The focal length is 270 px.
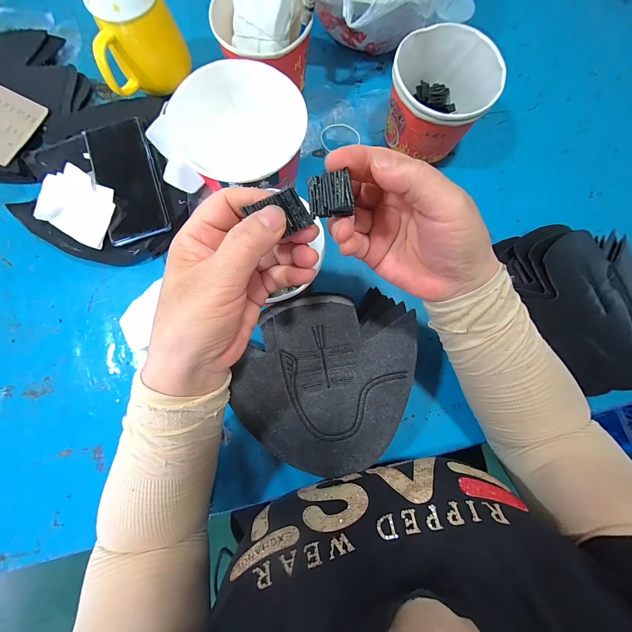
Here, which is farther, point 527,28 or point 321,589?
point 527,28

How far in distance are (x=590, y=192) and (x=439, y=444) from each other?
0.40 meters

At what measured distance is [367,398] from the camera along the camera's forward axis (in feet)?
0.85

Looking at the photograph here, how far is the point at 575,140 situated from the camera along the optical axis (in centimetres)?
37.7

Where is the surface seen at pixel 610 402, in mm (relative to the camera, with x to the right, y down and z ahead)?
(356, 105, 320)

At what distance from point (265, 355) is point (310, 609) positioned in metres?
0.18

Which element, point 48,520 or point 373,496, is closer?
point 373,496

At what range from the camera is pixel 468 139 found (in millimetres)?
375

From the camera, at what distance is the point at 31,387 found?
313mm

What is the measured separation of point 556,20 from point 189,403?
2.319ft

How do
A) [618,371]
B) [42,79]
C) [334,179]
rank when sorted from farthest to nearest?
[42,79], [618,371], [334,179]

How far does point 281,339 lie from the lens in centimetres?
26.8

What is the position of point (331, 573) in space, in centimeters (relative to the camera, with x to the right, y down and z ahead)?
(1.0, 16.7, 17.3)

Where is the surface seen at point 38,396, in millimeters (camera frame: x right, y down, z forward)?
(-329, 96, 314)

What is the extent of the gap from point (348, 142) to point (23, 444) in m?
0.55

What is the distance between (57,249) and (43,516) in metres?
0.31

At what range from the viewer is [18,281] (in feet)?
1.09

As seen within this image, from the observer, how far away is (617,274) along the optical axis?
11.97 inches

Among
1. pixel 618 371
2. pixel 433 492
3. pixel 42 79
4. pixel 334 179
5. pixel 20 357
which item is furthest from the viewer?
pixel 42 79

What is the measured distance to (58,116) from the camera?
0.34m

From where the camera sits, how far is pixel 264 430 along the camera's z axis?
0.832 feet

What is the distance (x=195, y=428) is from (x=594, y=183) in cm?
57.0

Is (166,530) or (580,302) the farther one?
(580,302)
